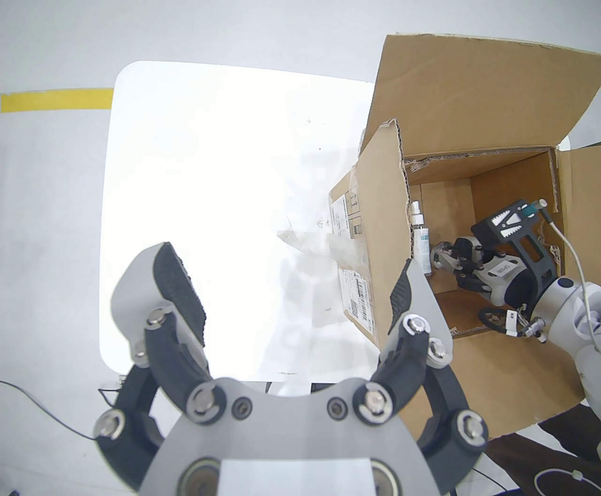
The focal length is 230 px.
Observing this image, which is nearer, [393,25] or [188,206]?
[188,206]

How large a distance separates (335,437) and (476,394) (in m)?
0.325

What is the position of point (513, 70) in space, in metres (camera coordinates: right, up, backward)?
(0.209, 0.170, -0.185)

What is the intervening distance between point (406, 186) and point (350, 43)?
50.38 inches

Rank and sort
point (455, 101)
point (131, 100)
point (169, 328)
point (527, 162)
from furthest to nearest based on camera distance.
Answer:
point (131, 100) → point (527, 162) → point (455, 101) → point (169, 328)

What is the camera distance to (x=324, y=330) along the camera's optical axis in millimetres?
435

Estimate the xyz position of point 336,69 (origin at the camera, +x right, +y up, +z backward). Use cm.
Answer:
(20.6, 84.7, -101.7)

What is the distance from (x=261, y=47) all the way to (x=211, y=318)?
1.208m

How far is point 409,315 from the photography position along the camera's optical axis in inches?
3.49

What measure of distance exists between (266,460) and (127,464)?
0.040 metres

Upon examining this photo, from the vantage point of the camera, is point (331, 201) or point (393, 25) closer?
point (331, 201)

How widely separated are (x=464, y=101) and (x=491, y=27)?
164.6 centimetres

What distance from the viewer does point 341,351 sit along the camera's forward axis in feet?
1.442

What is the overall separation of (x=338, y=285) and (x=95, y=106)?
1.363 meters

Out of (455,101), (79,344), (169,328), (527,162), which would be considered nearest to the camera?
(169,328)

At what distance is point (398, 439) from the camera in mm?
52

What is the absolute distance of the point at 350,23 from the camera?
3.310 feet

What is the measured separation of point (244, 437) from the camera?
1.92 inches

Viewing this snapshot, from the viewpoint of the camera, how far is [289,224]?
16.67 inches

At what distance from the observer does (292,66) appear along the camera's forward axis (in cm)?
100.3

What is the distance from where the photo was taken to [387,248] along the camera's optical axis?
20.0 cm

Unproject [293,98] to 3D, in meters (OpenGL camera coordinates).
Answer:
(0.001, 0.288, -0.417)
